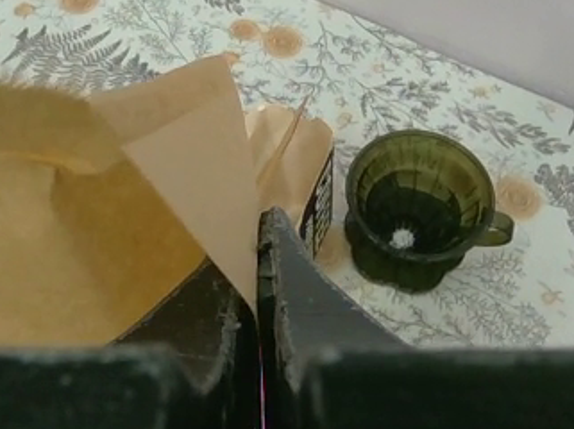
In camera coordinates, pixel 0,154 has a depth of 13.8cm.
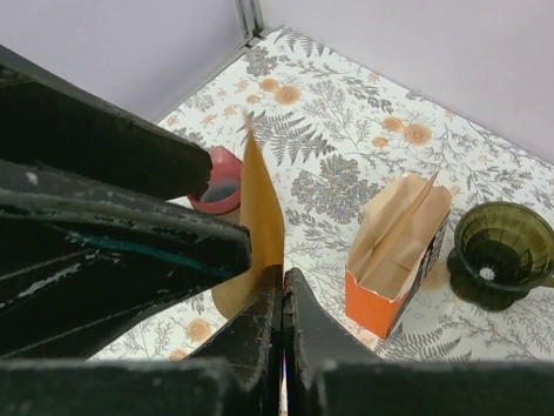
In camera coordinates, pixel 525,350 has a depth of 49.4cm.
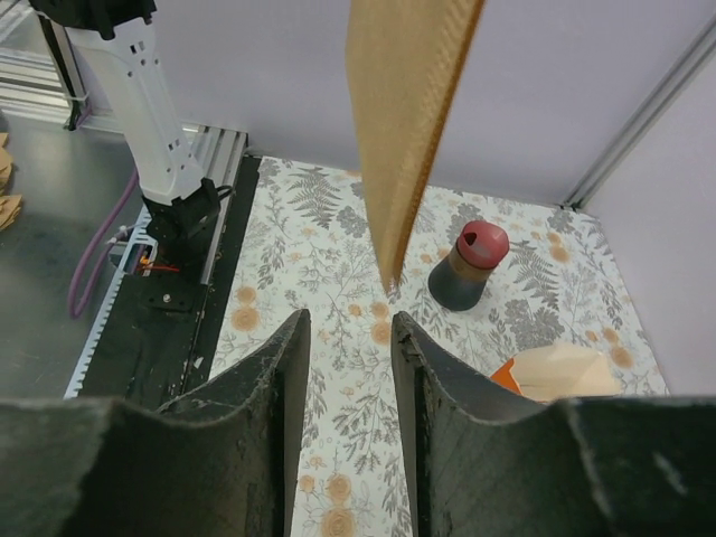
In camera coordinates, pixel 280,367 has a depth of 9.6cm.
